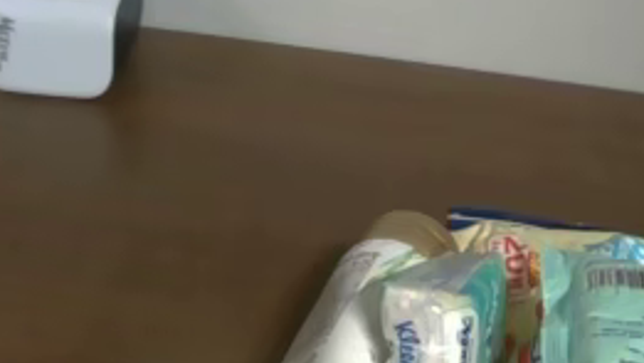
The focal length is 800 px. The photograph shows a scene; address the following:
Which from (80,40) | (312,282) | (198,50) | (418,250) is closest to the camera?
(418,250)

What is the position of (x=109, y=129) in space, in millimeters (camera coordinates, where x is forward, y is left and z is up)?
(498, 132, 33)

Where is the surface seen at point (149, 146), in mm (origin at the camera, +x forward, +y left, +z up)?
(485, 104, 21)

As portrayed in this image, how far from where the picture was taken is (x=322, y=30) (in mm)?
629

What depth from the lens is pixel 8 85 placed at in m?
0.526

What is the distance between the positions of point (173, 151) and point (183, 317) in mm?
147

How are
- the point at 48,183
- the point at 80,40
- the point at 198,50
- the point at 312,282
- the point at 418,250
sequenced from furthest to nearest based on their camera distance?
the point at 198,50, the point at 80,40, the point at 48,183, the point at 312,282, the point at 418,250

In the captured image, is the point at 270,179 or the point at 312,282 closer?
the point at 312,282

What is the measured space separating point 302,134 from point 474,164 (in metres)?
0.110

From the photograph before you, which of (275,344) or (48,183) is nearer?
(275,344)

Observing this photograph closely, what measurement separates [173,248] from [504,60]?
0.331 meters

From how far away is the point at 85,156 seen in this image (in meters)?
0.467

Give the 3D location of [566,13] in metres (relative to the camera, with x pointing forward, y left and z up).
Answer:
(0.593, -0.183, 0.126)

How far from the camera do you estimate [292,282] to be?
0.386m

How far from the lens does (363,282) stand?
304mm

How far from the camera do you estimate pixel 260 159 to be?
1.578 feet

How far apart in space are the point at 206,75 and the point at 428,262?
1.033 ft

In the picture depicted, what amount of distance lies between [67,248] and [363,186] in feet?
0.551

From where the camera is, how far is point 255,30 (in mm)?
637

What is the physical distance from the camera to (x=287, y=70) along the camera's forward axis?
0.593 metres

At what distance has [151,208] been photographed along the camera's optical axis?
42.9 cm

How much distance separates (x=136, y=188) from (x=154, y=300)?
9.5 centimetres
